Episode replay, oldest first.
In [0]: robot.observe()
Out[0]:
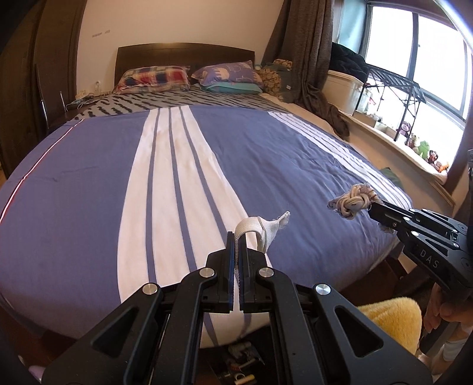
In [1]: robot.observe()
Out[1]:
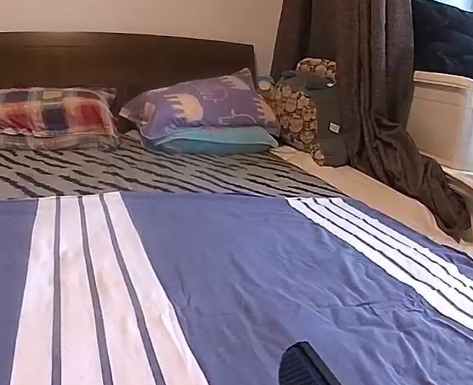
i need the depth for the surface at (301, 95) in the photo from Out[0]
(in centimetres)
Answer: 138.2
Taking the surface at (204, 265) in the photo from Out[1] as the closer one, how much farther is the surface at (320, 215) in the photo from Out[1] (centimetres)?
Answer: 42.2
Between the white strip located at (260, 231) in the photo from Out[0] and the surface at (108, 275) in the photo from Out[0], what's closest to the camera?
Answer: white strip located at (260, 231) in the photo from Out[0]
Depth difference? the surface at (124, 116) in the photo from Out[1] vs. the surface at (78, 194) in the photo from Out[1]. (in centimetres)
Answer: 88.6
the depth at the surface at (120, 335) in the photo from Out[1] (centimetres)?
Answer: 50.1
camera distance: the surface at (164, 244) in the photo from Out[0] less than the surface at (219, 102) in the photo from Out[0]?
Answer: yes
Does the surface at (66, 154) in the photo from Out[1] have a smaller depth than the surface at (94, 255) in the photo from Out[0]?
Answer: no
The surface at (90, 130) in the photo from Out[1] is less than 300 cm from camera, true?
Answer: yes
